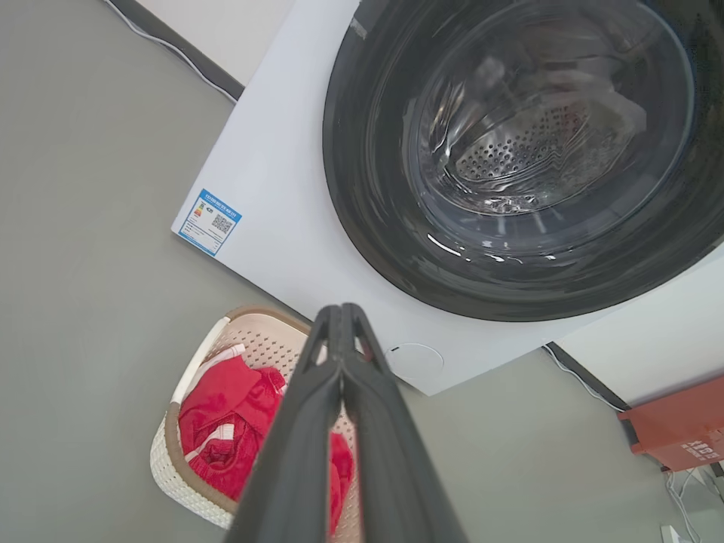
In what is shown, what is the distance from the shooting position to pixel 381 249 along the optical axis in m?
0.54

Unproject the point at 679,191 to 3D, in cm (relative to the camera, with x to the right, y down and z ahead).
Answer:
(37.9, -9.6, 45.3)

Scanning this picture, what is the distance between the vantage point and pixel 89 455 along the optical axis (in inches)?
15.41

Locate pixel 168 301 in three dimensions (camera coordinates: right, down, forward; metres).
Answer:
(-0.296, 0.046, 0.561)

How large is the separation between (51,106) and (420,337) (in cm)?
75.0

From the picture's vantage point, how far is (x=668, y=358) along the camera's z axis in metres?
1.48

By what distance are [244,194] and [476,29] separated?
1.175ft

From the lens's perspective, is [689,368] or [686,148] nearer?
[686,148]

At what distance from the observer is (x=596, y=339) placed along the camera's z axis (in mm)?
1473

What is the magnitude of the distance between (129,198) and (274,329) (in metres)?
0.34

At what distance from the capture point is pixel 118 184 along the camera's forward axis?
611 mm

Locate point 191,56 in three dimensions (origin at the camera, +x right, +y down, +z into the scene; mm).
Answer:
(-423, -535, 930)

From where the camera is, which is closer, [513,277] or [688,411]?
[513,277]

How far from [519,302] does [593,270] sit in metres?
0.11

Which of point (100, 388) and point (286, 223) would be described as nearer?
point (100, 388)

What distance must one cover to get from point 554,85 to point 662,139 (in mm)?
137

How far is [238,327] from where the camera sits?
50.1 cm

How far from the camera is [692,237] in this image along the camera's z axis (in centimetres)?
47.2

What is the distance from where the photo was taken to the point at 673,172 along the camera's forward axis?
448mm

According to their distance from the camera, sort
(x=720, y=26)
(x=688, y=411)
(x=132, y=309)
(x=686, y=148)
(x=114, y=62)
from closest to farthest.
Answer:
(x=720, y=26)
(x=686, y=148)
(x=132, y=309)
(x=114, y=62)
(x=688, y=411)

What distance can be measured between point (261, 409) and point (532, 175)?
0.50 meters

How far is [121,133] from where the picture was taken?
67.9 cm

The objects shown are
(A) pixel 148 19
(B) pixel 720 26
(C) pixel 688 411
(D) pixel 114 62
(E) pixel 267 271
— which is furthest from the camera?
(C) pixel 688 411
